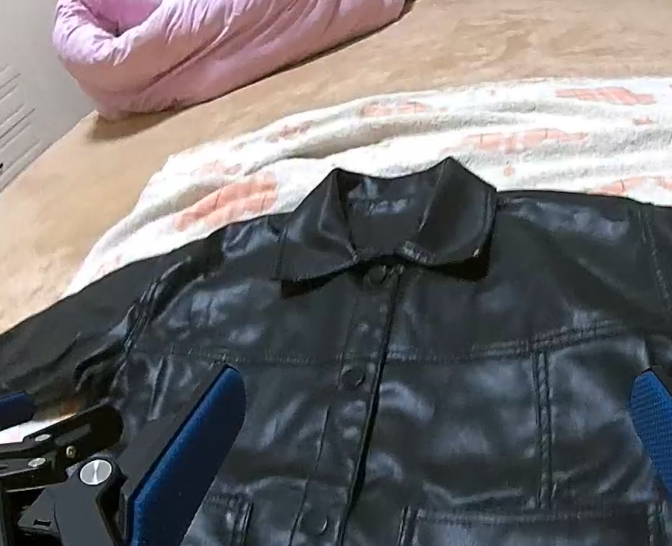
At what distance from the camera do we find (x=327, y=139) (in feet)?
1.905

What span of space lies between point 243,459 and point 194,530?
0.060 metres

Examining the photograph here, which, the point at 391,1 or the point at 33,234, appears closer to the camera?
the point at 33,234

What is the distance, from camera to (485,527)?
211mm

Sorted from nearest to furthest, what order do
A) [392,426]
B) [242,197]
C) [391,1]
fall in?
[392,426] < [242,197] < [391,1]

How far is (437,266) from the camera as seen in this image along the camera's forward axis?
367mm

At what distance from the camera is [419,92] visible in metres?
0.637

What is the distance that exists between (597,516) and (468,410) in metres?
0.102

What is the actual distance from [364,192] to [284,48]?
26.15 inches

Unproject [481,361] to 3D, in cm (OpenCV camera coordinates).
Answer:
(9.1, 5.7, 29.3)

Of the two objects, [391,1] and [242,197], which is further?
[391,1]

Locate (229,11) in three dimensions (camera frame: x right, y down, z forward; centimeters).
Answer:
(-25.3, -54.2, 89.8)

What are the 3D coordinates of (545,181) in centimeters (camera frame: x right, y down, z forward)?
(20.0, -8.8, 42.4)

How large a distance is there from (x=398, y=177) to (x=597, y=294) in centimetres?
26.1

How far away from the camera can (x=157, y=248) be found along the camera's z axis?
543 millimetres

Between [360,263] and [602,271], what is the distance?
188 millimetres

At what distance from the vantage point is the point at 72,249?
0.647 metres

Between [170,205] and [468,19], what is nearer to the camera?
[170,205]

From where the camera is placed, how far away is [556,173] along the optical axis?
423mm

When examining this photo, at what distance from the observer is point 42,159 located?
1218mm

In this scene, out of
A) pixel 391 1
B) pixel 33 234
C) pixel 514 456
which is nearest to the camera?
pixel 514 456

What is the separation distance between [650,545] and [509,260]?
22.9 centimetres

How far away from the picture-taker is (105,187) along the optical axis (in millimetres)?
794
